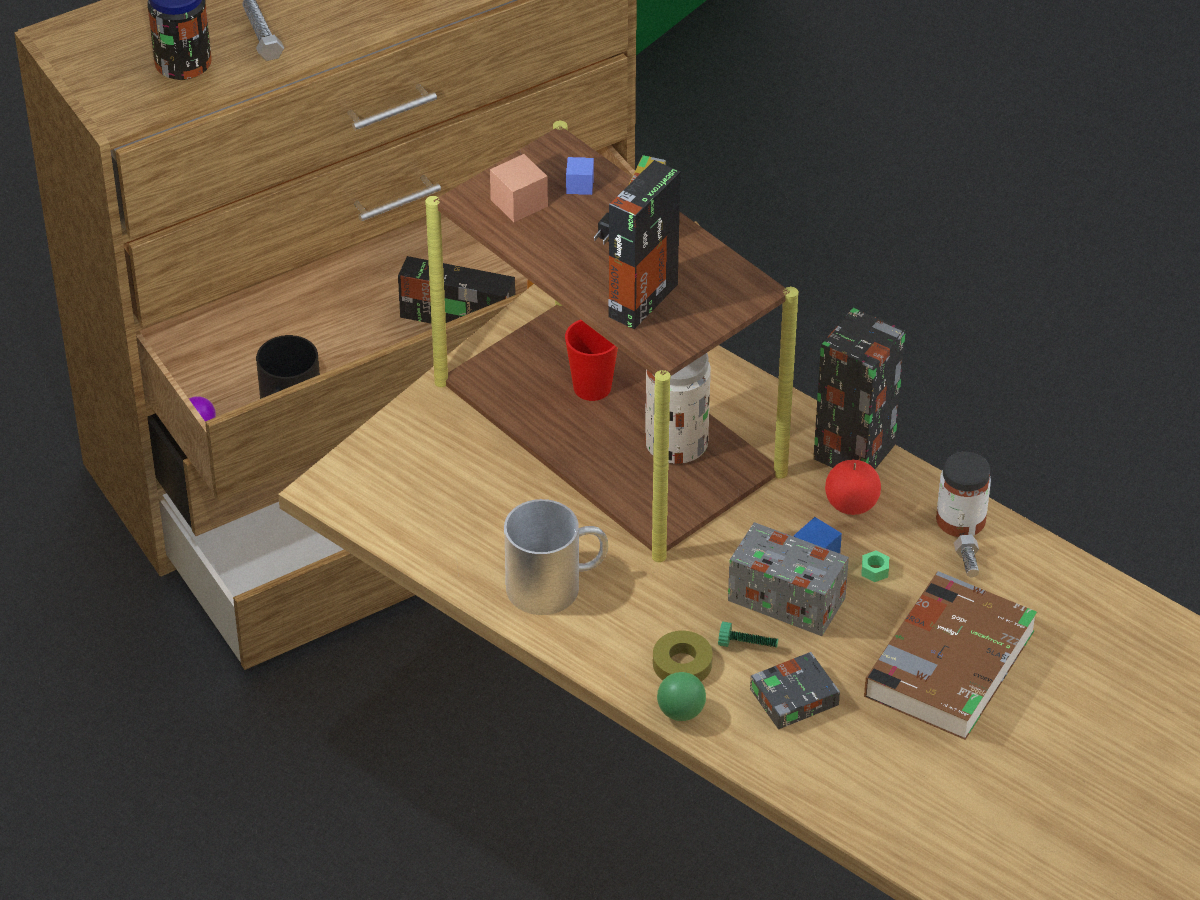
how much deeper in the frame is the spot at (1142, 563) than the box located at (858, 390)
In feet, please. Return JSON. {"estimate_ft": 3.2}
In this picture, how far from the camera is the block located at (579, 175), in feet? Return JSON. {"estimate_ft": 13.3}
In this image, is the cup located at (590, 361) over 30 feet away from the camera? Return JSON. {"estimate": false}
Checking: how far is the spot at (171, 865) from my camera right now, in feet? Return JSON. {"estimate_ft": 15.2}
What's the spatial distance between the spot at (1142, 563) and the block located at (579, 175), in feet? Return JSON. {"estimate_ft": 4.5}
